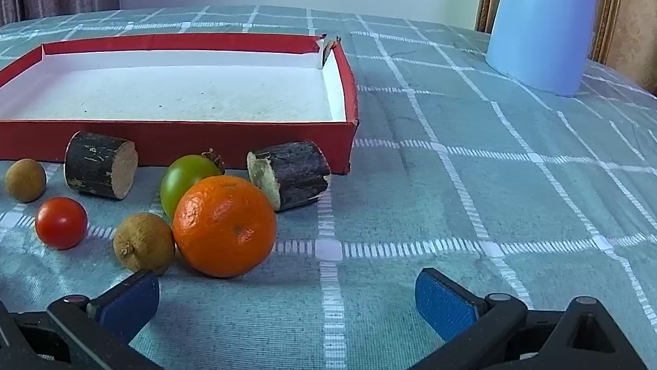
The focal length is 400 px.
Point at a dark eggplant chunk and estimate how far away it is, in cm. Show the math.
Position in the image: (290, 175)
Opposite edges: (281, 144), (298, 207)
Apparent span = sqrt((298 - 281)^2 + (207 - 144)^2) = 65 px
True span ≈ 3.4 cm
Depth = focal length * true span / apparent span = 400 * 3.4 / 65 = 20.9 cm
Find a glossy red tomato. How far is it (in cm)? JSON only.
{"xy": [61, 223], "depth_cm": 17.0}
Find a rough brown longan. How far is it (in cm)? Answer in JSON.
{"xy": [143, 241], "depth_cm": 15.8}
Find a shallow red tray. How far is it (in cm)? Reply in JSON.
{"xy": [143, 137], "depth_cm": 22.6}
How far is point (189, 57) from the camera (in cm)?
38.5
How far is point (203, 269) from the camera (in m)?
0.164
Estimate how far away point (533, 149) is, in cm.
29.6
